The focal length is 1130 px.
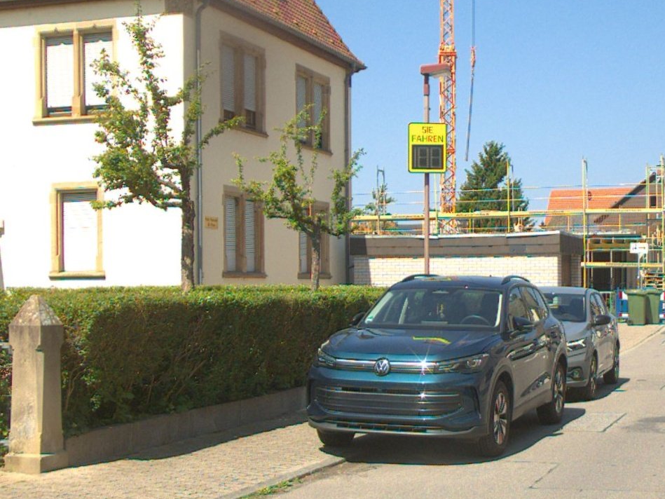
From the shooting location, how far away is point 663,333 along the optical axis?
31.3 m

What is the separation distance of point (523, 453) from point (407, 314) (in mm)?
2524

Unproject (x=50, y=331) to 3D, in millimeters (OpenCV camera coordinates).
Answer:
(-2253, 634, 9318)

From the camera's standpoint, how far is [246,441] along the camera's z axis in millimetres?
11250

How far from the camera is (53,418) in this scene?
30.6ft

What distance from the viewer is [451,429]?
10004 millimetres

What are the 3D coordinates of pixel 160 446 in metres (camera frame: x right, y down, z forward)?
(-1.61, 1.76, 10.76)

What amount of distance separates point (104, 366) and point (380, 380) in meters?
2.40

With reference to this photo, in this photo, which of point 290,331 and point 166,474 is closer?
point 166,474

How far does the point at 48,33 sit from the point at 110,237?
481cm

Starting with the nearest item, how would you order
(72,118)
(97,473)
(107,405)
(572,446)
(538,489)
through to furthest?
(538,489) → (97,473) → (107,405) → (572,446) → (72,118)

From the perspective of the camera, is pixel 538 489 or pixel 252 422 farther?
pixel 252 422

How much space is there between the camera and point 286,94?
30.3 meters

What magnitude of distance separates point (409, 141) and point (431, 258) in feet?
46.3

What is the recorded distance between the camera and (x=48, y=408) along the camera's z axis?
9258mm

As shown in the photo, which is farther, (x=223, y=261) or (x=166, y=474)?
(x=223, y=261)

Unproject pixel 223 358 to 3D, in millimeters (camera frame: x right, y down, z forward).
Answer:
(-1105, 1057, 11645)

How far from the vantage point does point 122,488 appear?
8.85m

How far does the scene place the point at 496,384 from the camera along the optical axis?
1020 cm

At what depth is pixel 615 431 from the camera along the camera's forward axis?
12.1 m

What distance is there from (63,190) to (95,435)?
17.6 metres

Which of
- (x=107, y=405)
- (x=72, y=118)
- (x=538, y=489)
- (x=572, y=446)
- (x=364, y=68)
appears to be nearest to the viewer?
(x=538, y=489)

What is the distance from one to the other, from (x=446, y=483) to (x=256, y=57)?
21021 mm
